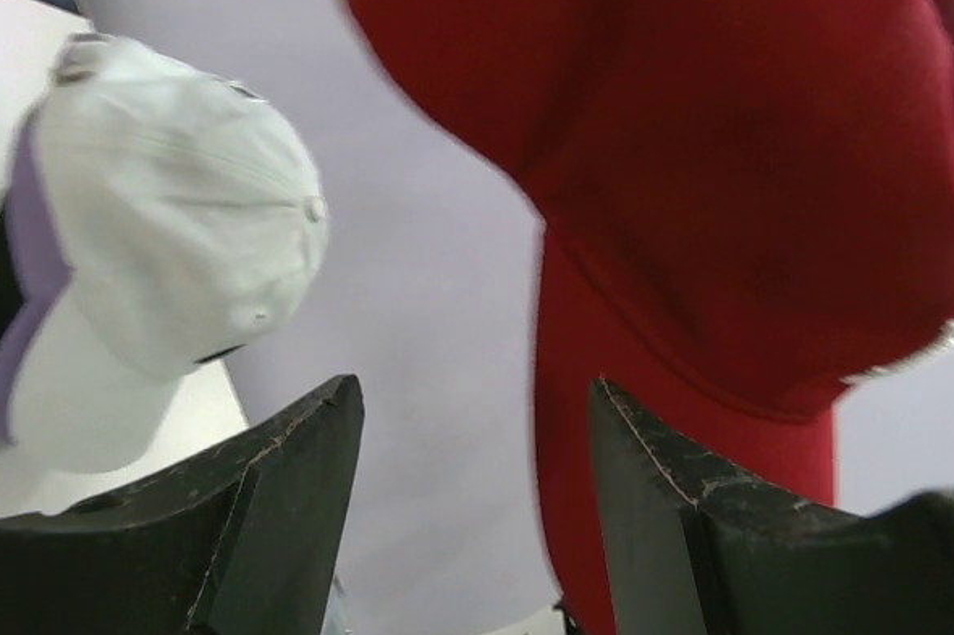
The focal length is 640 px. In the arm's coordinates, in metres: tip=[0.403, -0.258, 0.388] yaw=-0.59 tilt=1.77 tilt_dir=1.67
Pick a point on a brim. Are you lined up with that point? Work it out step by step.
Brim: pixel (584, 341)
Going straight down, the gripper lands at: (472, 390)
Error right in the image ≈ 0.002 m
Error up in the image ≈ 0.021 m
Image right, in the arm's axes = (cos(yaw), sin(yaw)) = (cos(-0.59), sin(-0.59)) = (0.831, -0.556)
Image up, in the arm's axes = (-sin(yaw), cos(yaw)) = (0.556, 0.831)
Move = error right × image right + error up × image up = 0.002 × (0.831, -0.556) + 0.021 × (0.556, 0.831) = (0.013, 0.016) m
Goal = tip + move = (0.403, -0.258) + (0.013, 0.016) = (0.416, -0.242) m
Distance to move = √(0.013² + 0.016²) = 0.021 m
Lined up (within 0.02 m)? 0.021 ≥ 0.02, so no
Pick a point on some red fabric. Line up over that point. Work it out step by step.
Red fabric: pixel (757, 126)
Going straight down, the gripper lands at: (472, 390)
Error right in the image ≈ -0.038 m (measured in the arm's xy plane; from this camera angle, the point appears right of the landing spot)
Error up in the image ≈ -0.010 m (measured in the arm's xy plane; from this camera angle, the point appears above the landing spot)
Image right, in the arm's axes = (cos(yaw), sin(yaw)) = (cos(-0.59), sin(-0.59)) = (0.831, -0.556)
Image up, in the arm's axes = (-sin(yaw), cos(yaw)) = (0.556, 0.831)
Move = error right × image right + error up × image up = -0.038 × (0.831, -0.556) + (-0.010) × (0.556, 0.831) = (-0.037, 0.013) m
Goal = tip + move = (0.403, -0.258) + (-0.037, 0.013) = (0.366, -0.245) m
Distance to move = √((-0.037)² + 0.013²) = 0.039 m
Already lined up (within 0.02 m)? 0.039 ≥ 0.02, so no
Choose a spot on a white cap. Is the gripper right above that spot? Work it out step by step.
White cap: pixel (164, 220)
Going straight down, the gripper lands at: (472, 390)
Error right in the image ≈ -0.084 m
Error up in the image ≈ 0.182 m
Image right, in the arm's axes = (cos(yaw), sin(yaw)) = (cos(-0.59), sin(-0.59)) = (0.831, -0.556)
Image up, in the arm's axes = (-sin(yaw), cos(yaw)) = (0.556, 0.831)
Move = error right × image right + error up × image up = -0.084 × (0.831, -0.556) + 0.182 × (0.556, 0.831) = (0.031, 0.198) m
Goal = tip + move = (0.403, -0.258) + (0.031, 0.198) = (0.434, -0.060) m
Distance to move = √(0.031² + 0.198²) = 0.200 m
Lined up (within 0.02 m)? 0.200 ≥ 0.02, so no
